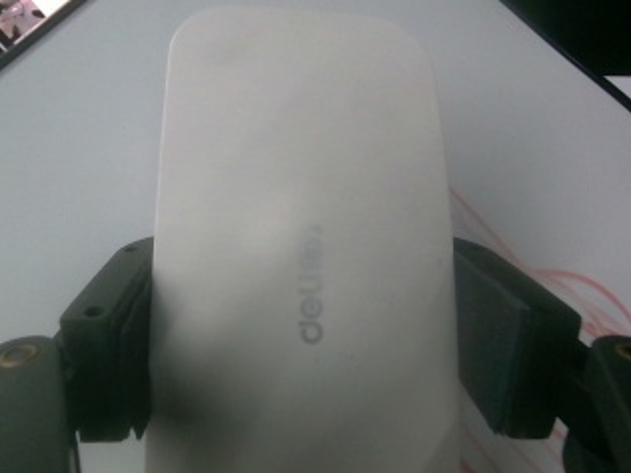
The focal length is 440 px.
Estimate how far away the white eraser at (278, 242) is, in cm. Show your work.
True span ~ 5.8 cm
Endpoints: (156, 242), (450, 242)
Span in the image = 450 - 156 = 294 px
Distance = focal length * true span / span in the image = 440 * 5.8 / 294 = 8.7 cm
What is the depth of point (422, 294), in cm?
8.5
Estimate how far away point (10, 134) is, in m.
0.118
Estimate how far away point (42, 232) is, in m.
0.116
